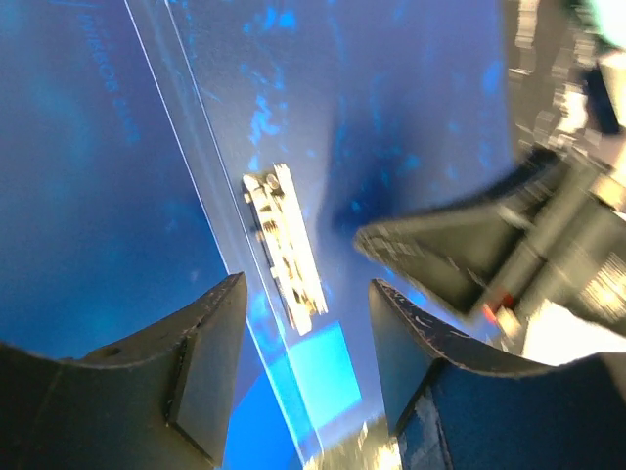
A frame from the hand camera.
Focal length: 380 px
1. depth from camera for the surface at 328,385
about 11.0 in
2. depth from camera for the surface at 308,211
about 9.6 in
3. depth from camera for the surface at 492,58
about 11.7 in
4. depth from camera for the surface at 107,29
about 6.8 in
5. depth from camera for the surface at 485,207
about 7.8 in
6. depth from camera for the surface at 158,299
about 8.2 in
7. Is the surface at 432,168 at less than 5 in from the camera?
no
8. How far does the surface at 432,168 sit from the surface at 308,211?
about 4.3 in
